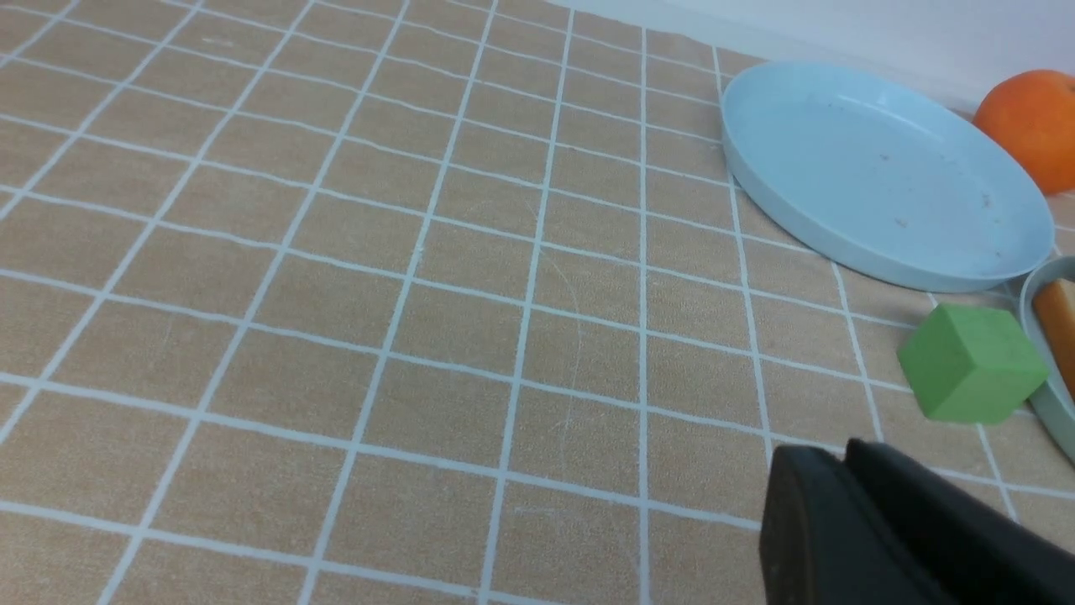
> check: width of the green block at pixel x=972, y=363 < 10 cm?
yes
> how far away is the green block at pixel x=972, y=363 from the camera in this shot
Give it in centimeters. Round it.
around 29 cm
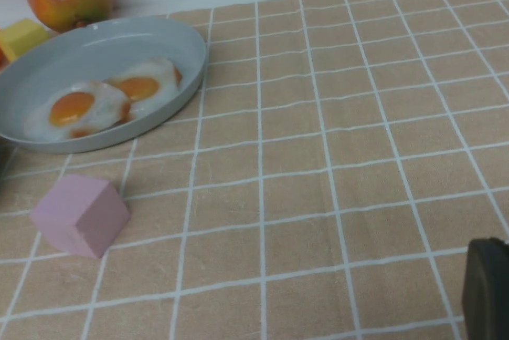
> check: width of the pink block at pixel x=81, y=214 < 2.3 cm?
no
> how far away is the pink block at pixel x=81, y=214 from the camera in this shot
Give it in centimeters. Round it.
around 27 cm
